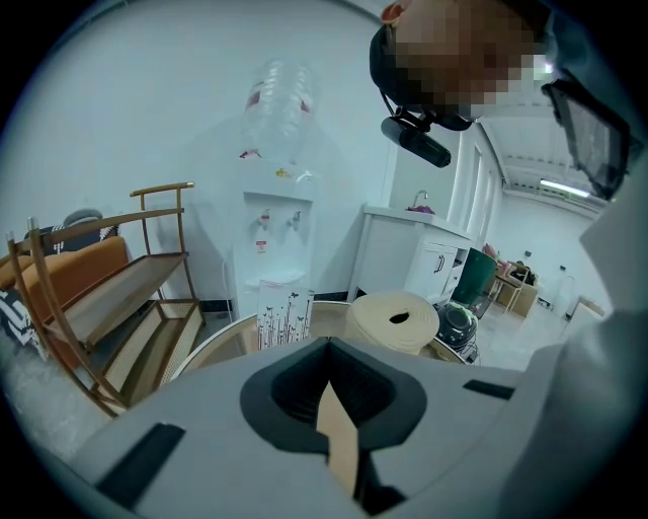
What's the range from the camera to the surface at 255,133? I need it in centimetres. 39.9
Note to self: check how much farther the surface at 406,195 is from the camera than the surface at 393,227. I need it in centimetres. 42.8
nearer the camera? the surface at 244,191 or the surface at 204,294 surface at 244,191
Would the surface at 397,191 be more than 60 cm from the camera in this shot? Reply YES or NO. YES
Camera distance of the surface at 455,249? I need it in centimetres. 92.4
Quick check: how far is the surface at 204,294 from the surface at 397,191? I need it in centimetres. 168.8
